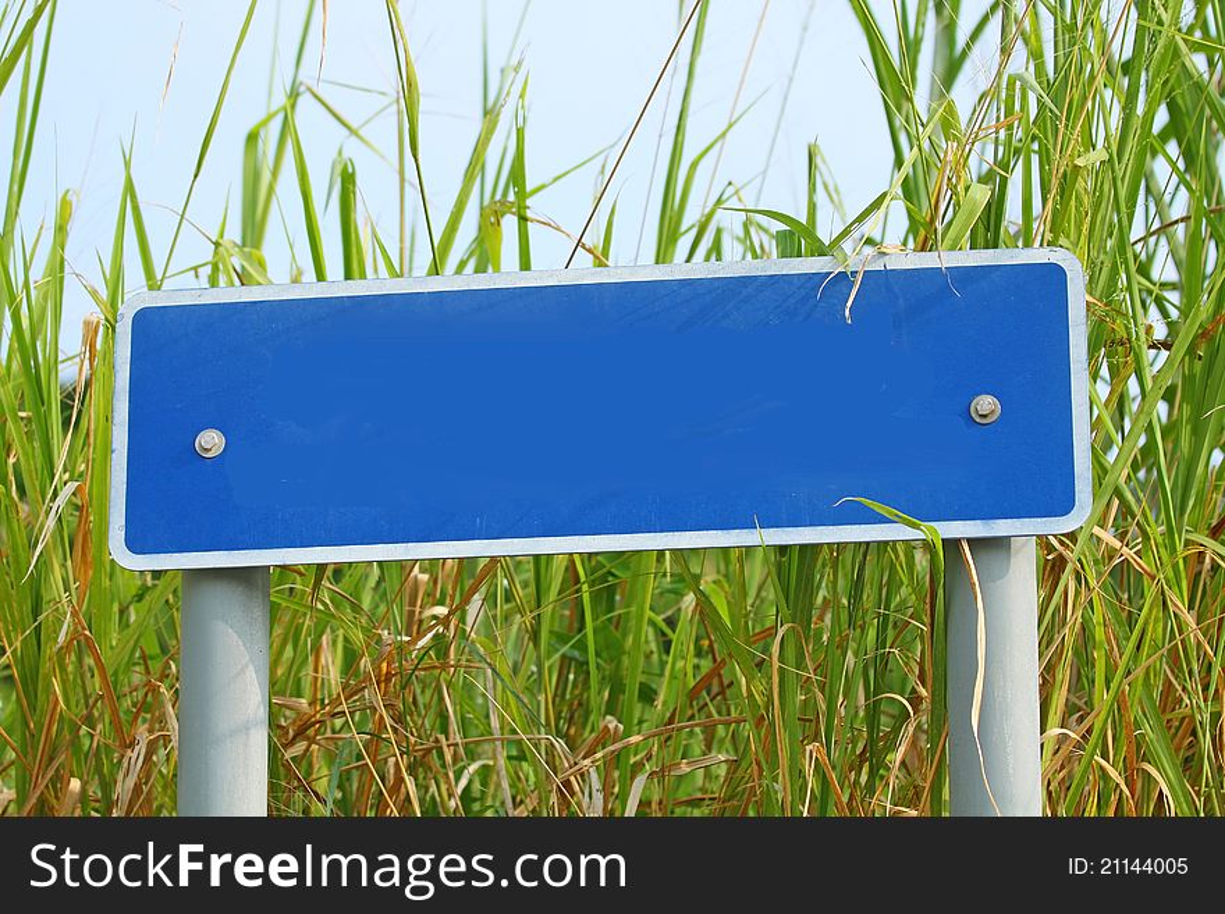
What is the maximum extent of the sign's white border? 75 centimeters.
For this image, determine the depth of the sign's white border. 147 centimeters.
